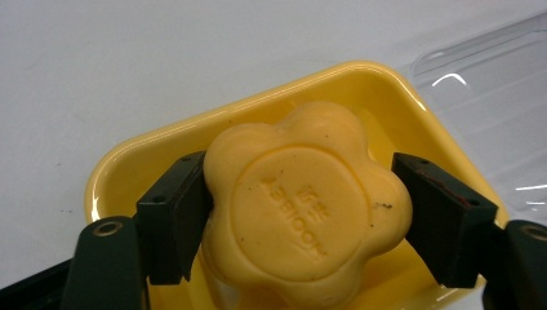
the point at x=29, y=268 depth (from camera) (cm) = 12
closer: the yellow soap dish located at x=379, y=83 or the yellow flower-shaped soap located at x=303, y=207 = yellow flower-shaped soap
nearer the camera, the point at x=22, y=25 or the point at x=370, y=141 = point at x=370, y=141
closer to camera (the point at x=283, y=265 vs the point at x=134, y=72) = point at x=283, y=265
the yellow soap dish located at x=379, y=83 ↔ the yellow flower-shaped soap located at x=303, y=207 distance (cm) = 8
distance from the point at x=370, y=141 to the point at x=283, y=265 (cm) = 8
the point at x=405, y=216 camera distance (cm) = 7
